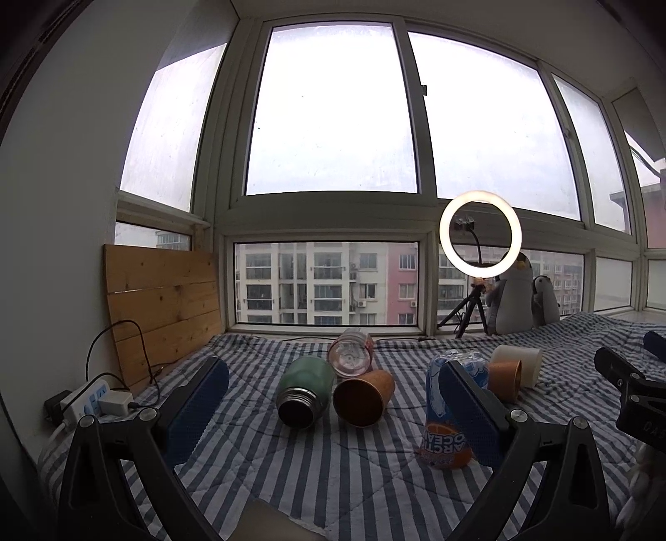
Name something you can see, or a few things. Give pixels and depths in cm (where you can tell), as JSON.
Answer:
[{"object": "soda bottle", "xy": [436, 412], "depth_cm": 20.6}, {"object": "power strip", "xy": [90, 399]}, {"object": "clear pink bottle", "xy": [351, 358]}, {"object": "wooden board", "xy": [163, 307], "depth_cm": 49.4}, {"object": "striped bedspread", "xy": [333, 479], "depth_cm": 20.1}, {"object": "green flask", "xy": [306, 388], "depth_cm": 29.9}]

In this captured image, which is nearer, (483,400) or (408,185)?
(483,400)

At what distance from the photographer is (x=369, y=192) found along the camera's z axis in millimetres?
757

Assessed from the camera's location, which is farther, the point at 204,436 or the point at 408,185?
the point at 408,185

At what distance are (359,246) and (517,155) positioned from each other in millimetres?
800

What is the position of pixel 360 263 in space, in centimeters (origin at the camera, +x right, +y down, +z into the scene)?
(8.8, -6.4, 83.1)

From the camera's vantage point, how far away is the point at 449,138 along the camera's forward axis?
0.767 m

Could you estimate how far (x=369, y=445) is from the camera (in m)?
0.258

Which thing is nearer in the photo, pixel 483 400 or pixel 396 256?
pixel 483 400

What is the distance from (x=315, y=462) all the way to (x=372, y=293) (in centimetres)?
65.0

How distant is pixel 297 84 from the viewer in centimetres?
76.4

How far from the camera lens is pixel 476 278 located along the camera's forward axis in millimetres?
682

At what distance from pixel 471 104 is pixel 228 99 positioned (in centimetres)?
97.7

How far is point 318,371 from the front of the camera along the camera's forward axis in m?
0.344

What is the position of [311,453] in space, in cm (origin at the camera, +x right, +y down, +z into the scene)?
(-2.5, 19.3, 24.2)

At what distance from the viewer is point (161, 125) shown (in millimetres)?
491

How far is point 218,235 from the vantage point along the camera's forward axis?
78.2 cm

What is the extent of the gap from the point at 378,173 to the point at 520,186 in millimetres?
607
